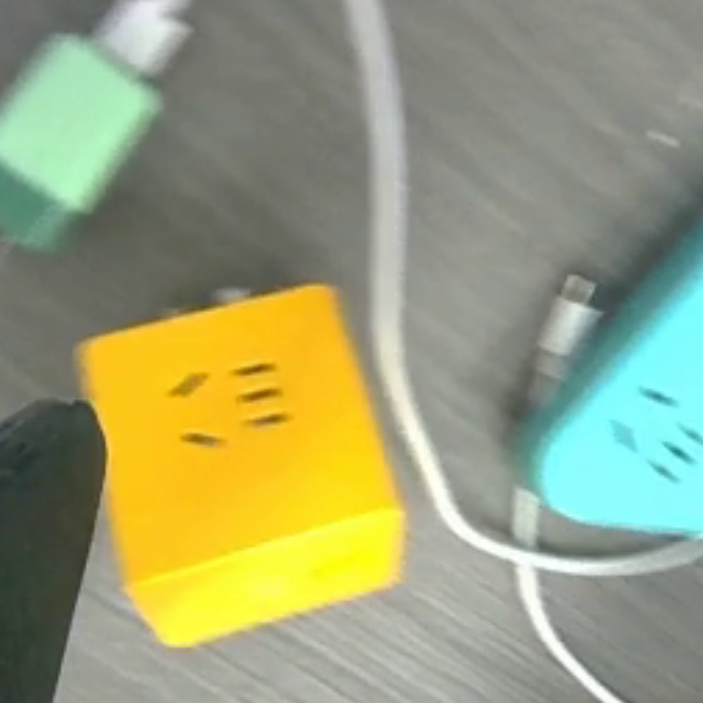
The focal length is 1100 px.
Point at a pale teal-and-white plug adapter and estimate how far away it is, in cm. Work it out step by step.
Location: (45, 154)
Edge pixels: (9, 89), (121, 166)
Apparent size = √((121 − 9)² + (166 − 89)²) = 136 px
Real size ≈ 2.9 cm
Depth = focal length × real size / apparent size = 1100 × 2.9 / 136 = 23.5 cm
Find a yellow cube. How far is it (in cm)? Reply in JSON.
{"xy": [251, 487], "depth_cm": 22.9}
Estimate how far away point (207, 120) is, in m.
0.283
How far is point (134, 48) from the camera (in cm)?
27.4
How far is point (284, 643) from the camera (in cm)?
31.2
